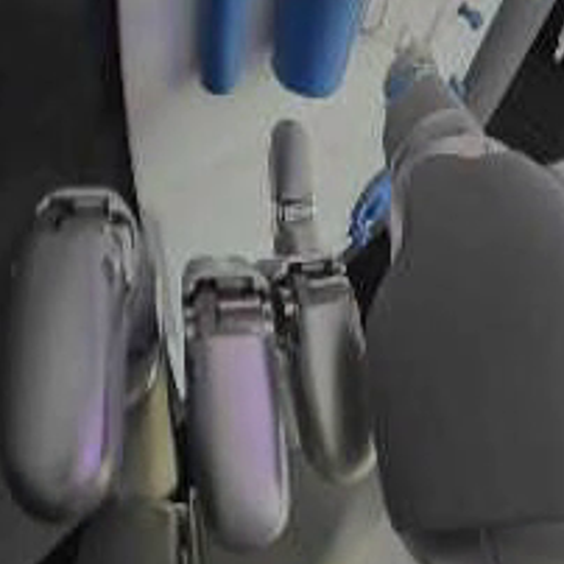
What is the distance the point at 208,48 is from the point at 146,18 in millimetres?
22

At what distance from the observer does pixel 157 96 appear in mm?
129

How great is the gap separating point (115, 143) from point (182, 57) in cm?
3.6

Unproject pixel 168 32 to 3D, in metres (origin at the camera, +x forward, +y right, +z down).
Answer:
(0.114, -0.041, -0.064)

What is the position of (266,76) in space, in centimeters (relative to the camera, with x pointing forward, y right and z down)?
(16.2, -0.9, -7.3)

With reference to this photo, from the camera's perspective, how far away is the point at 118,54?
11.1cm

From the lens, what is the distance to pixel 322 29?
0.126m

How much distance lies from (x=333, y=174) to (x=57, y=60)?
213 mm

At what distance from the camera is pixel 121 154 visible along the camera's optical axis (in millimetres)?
140

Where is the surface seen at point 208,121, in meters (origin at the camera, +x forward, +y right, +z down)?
(0.155, -0.033, -0.053)

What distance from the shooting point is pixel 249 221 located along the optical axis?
0.232 m

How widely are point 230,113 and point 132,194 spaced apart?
0.051 metres

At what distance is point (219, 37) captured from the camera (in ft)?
0.371

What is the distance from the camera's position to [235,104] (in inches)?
6.30

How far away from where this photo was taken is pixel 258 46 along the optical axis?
14.6 cm

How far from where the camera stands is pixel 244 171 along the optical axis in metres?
0.197
